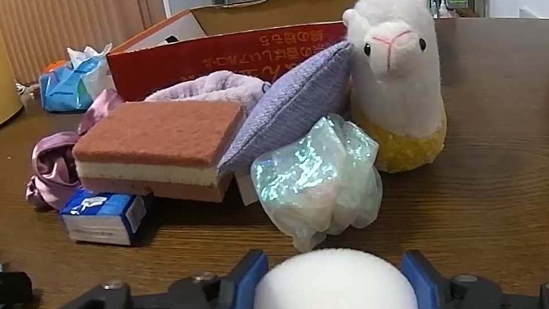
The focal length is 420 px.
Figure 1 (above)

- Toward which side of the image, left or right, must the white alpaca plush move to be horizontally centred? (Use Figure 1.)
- left
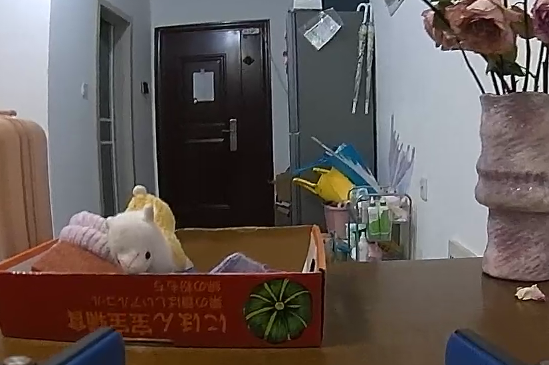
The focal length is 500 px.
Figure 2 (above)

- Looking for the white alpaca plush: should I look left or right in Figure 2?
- left
